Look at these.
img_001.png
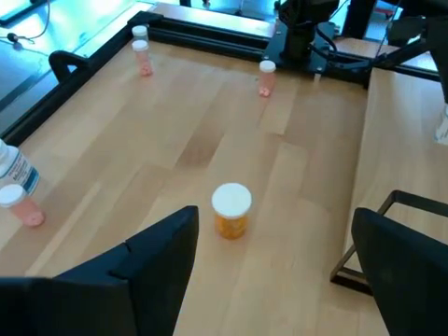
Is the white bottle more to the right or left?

left

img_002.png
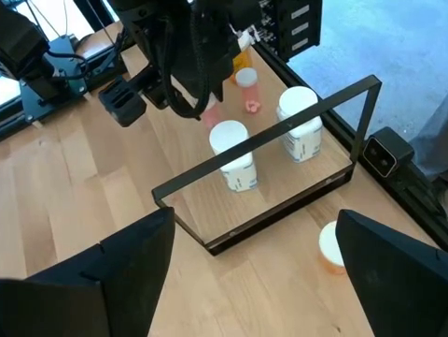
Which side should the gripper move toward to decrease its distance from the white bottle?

right

